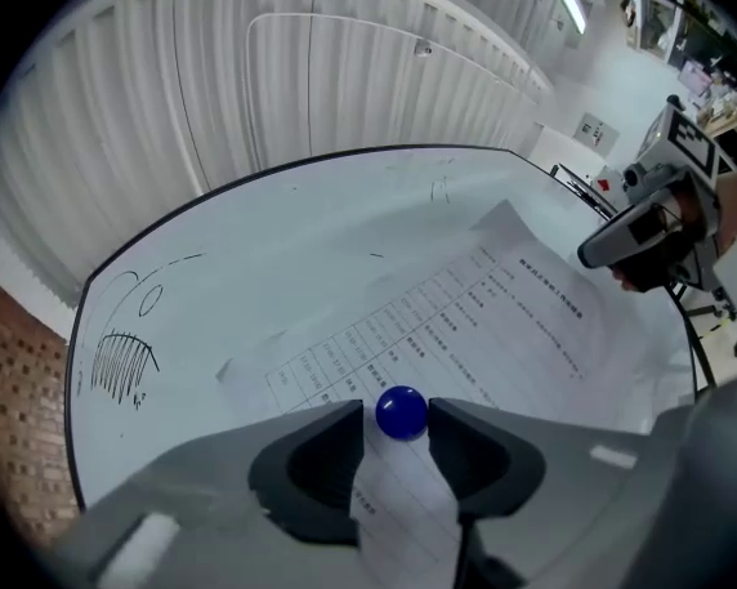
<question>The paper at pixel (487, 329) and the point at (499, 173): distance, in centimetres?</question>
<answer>30.5</answer>
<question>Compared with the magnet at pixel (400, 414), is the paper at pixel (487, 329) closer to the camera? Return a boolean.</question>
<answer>false</answer>
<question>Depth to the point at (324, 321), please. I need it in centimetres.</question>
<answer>11.7</answer>
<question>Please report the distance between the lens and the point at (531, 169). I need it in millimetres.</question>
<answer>305</answer>
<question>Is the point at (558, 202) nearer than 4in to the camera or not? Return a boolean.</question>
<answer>false</answer>
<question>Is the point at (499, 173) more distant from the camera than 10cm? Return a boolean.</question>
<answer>true</answer>
